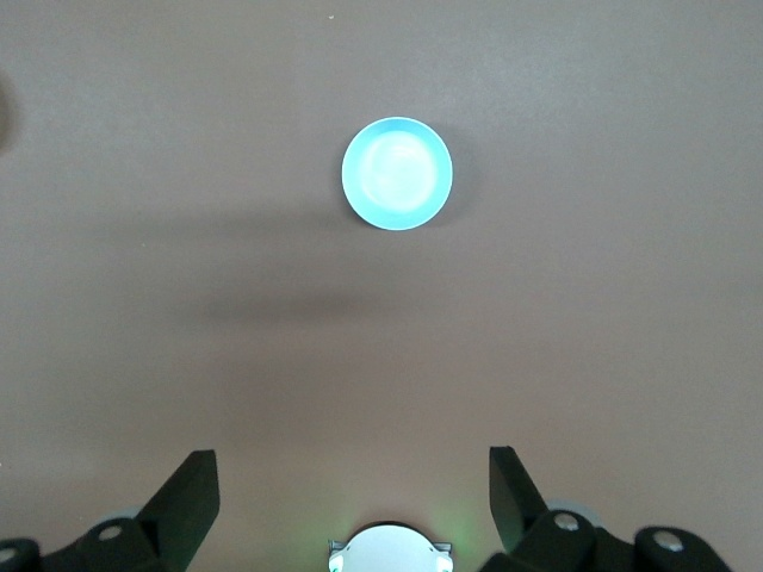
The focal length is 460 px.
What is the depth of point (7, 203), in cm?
57.0
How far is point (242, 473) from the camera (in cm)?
67.4
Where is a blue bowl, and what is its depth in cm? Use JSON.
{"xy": [396, 166], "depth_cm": 52.4}
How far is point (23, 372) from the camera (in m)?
0.641
